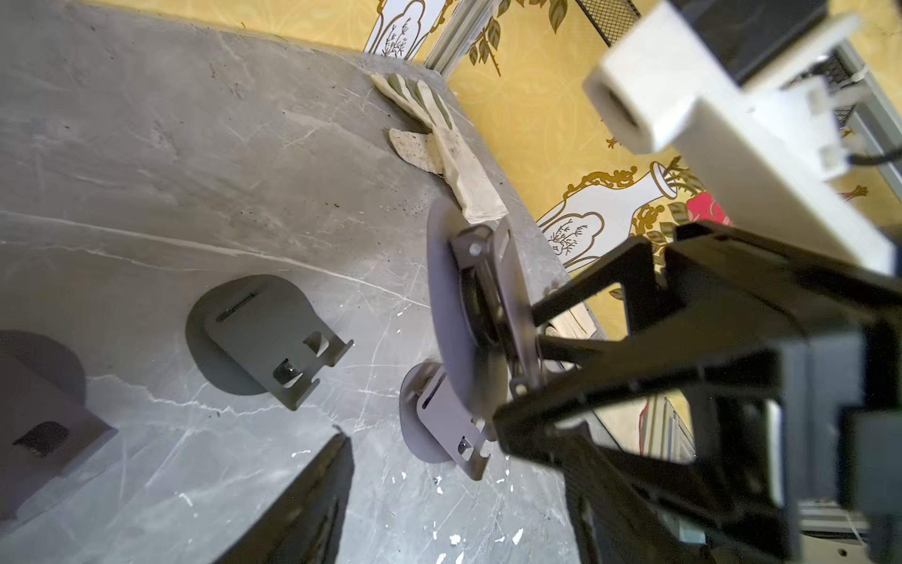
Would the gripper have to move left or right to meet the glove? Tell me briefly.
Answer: left
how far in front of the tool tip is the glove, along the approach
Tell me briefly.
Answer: 399 mm along the approach axis.
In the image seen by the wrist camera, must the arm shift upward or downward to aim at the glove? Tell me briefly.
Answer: Go up.
